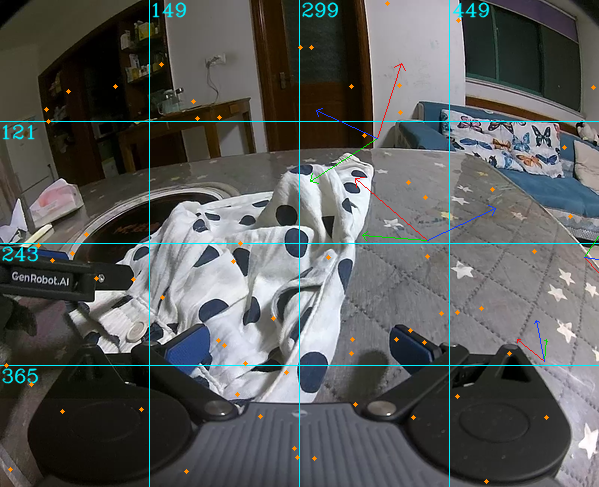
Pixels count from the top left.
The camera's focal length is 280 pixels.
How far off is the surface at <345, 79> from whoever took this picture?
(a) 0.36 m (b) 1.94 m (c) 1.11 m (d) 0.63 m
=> (b)
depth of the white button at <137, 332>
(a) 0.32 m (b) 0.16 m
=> (b)
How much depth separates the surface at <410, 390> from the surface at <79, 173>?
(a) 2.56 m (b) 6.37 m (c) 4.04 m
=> (a)
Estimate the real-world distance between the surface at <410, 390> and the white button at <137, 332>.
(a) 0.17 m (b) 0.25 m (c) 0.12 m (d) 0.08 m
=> (a)
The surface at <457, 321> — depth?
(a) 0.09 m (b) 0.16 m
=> (b)
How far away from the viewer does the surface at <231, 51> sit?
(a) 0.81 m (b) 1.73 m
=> (b)
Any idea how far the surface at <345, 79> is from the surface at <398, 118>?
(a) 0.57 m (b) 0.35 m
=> (a)
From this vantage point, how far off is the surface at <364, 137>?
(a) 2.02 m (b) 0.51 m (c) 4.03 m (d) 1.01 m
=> (a)
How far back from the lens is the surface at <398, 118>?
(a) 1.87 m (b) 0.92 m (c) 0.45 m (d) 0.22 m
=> (a)
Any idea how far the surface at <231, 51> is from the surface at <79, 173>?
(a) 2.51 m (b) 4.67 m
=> (a)
